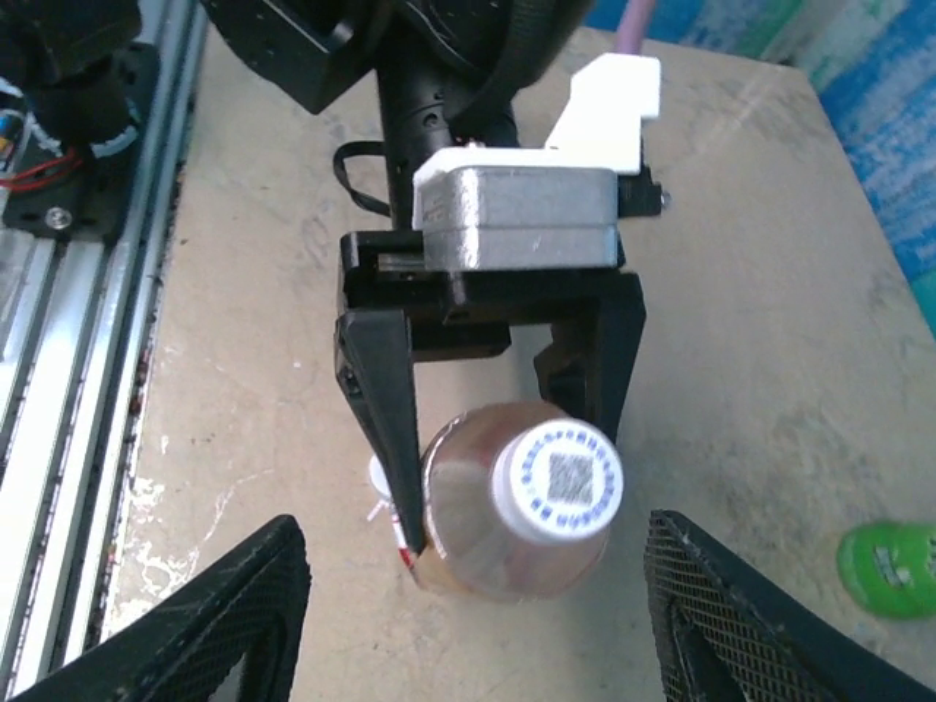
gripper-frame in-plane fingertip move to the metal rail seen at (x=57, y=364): Left by 10 in / down by 4 in.
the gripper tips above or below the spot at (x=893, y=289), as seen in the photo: Below.
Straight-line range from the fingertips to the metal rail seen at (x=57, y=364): 15 in.
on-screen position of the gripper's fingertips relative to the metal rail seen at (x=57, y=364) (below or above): Below.
